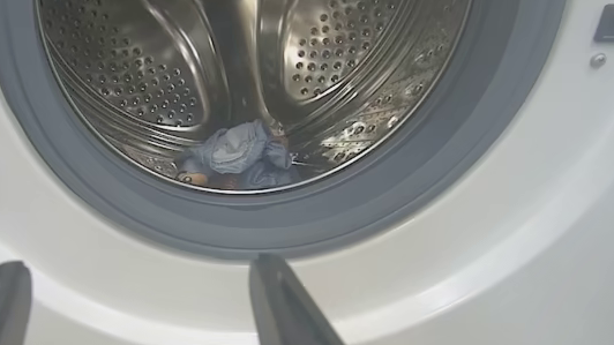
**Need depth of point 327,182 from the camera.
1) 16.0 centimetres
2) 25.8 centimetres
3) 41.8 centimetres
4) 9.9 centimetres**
3) 41.8 centimetres

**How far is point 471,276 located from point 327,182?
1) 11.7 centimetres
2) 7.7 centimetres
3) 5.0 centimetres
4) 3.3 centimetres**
1) 11.7 centimetres

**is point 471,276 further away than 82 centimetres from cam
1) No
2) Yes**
1) No

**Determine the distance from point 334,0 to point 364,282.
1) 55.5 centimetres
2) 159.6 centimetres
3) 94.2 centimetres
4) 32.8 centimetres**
4) 32.8 centimetres

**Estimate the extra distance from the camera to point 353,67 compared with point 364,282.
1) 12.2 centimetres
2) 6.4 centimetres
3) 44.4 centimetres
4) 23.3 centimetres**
4) 23.3 centimetres

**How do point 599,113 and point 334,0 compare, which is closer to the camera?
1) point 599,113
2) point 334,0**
1) point 599,113

